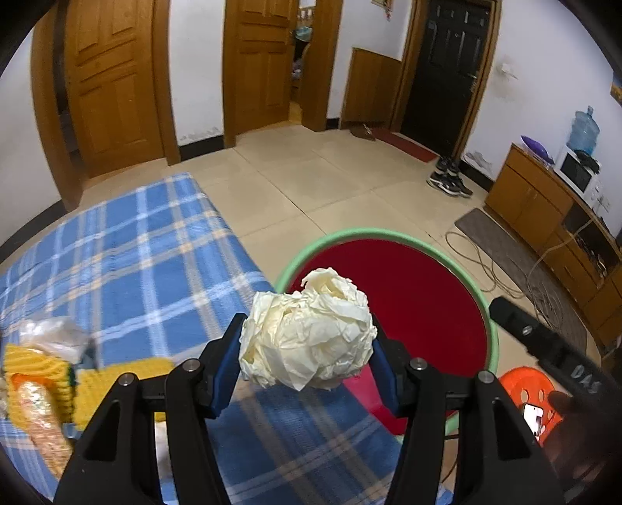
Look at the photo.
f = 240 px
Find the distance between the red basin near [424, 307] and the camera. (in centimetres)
30.8 cm or so.

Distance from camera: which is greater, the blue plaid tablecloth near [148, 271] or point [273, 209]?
Point [273, 209].

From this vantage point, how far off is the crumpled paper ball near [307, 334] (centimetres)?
The depth is 8.0 cm.

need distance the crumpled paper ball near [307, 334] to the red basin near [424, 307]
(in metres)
About 0.285 m, straight-line.

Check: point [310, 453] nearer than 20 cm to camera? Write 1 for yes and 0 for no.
1

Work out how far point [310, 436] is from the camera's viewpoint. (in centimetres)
Looks like 12.4 cm.

